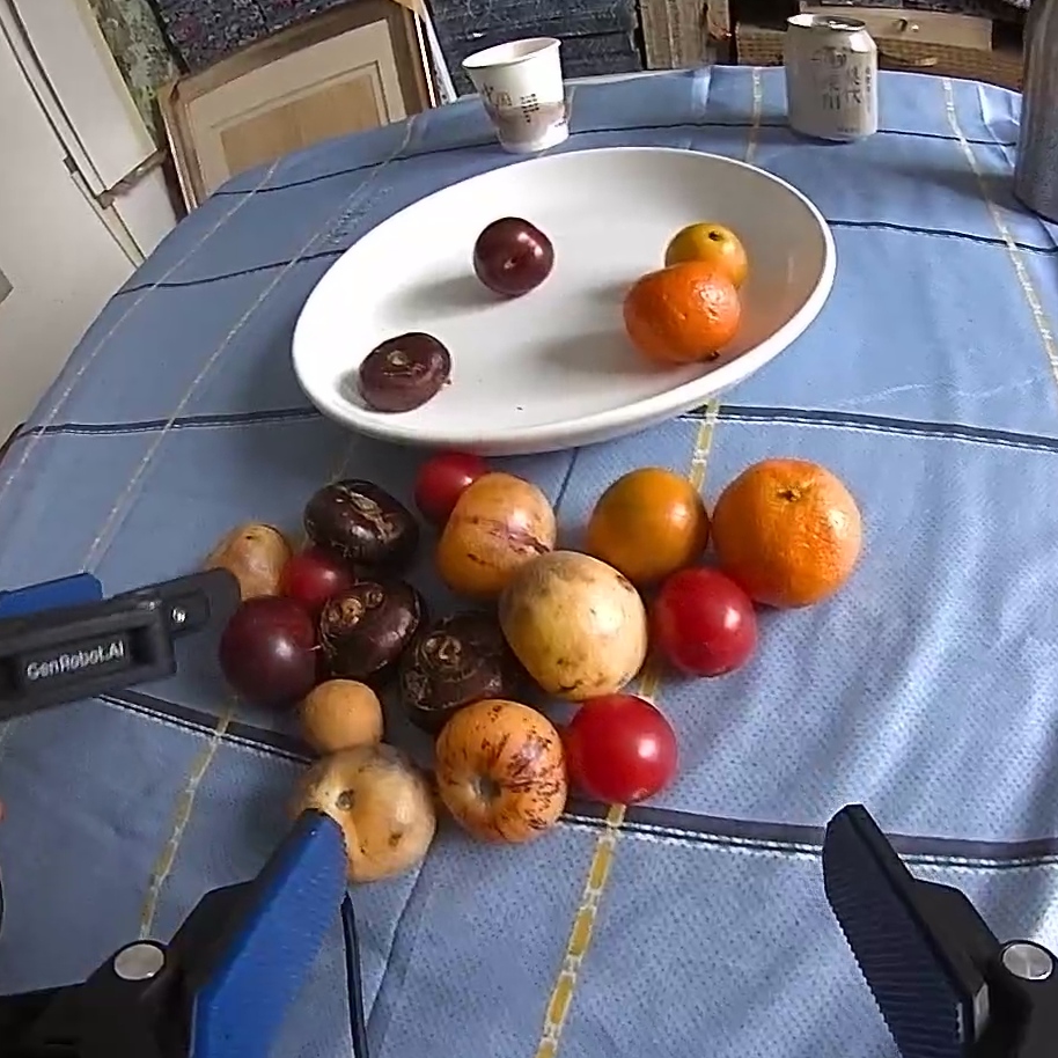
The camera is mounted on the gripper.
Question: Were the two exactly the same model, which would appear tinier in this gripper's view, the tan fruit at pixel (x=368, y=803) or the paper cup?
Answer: the paper cup

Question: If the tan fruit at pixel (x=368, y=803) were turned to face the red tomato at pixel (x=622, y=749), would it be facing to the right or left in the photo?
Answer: right

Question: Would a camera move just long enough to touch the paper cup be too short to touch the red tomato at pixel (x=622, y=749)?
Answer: no

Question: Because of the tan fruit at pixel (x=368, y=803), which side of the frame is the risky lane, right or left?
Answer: left

